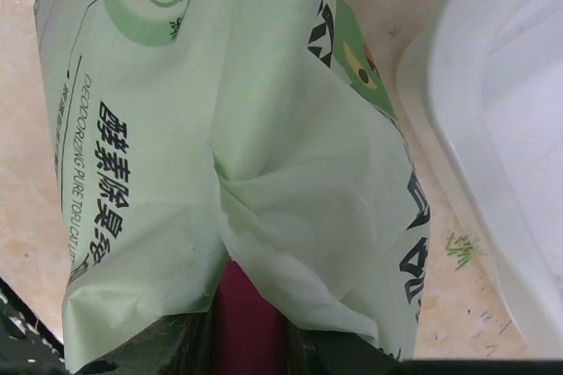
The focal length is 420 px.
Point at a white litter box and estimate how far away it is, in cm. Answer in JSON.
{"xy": [538, 76], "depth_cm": 27.5}
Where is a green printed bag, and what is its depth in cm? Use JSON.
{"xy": [232, 149], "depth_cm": 9.7}
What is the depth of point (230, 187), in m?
0.097
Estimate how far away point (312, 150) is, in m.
0.111
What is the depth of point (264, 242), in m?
0.096
